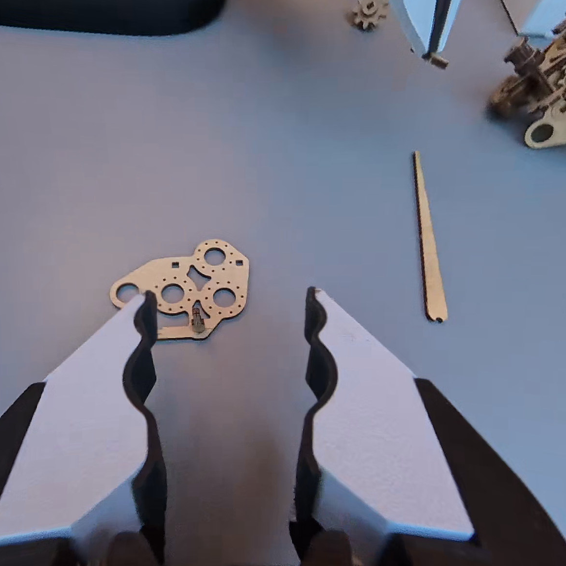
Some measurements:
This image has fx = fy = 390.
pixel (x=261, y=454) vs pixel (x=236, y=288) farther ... pixel (x=236, y=288)
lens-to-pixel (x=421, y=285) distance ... 19.8 centimeters
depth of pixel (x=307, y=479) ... 7.0 centimeters
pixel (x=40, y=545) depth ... 5.2 centimeters
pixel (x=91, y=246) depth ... 18.0 centimeters
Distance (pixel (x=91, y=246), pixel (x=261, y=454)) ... 12.3 centimeters
